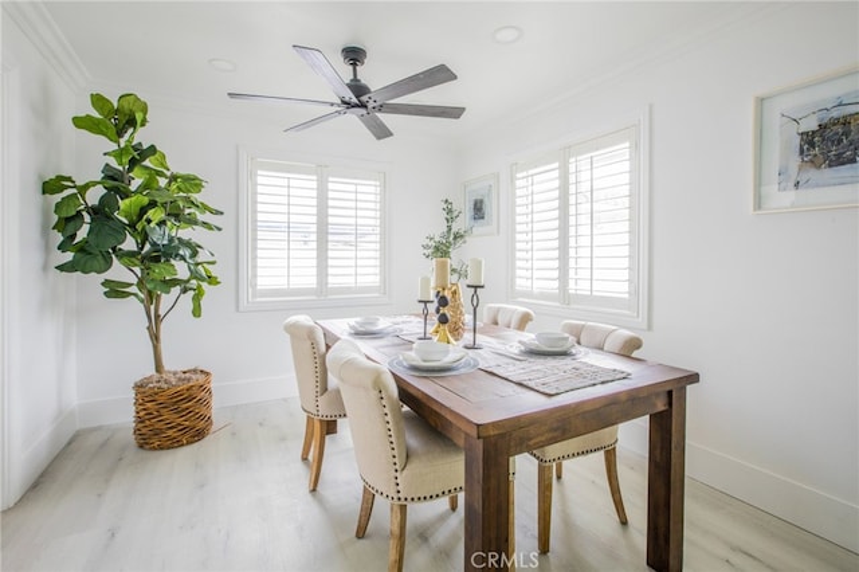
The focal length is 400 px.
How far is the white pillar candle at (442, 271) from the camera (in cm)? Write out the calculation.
Edges: (441, 257), (441, 287)
Physical span ≈ 15.9 cm
Apparent span = 287 − 257 = 30 px
Distance = focal length × physical span / apparent span = 400 × 15.9 / 30 = 212.0 cm
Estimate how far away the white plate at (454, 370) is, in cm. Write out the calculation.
Edges: (390, 367), (478, 366)
Physical span ≈ 36.8 cm
Apparent span = √((478 − 390)² + (367 − 366)²) = 88 px
Distance = focal length × physical span / apparent span = 400 × 36.8 / 88 = 167.3 cm
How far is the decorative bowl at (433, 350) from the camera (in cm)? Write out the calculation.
Edges: (412, 350), (450, 350)
Physical span ≈ 15.5 cm
Apparent span = 450 − 412 = 38 px
Distance = focal length × physical span / apparent span = 400 × 15.5 / 38 = 163.2 cm
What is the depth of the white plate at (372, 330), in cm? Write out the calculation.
Edges: (349, 328), (394, 329)
Physical span ≈ 27.0 cm
Apparent span = √((394 − 349)² + (329 − 328)²) = 45 px
Distance = focal length × physical span / apparent span = 400 × 27.0 / 45 = 240.0 cm
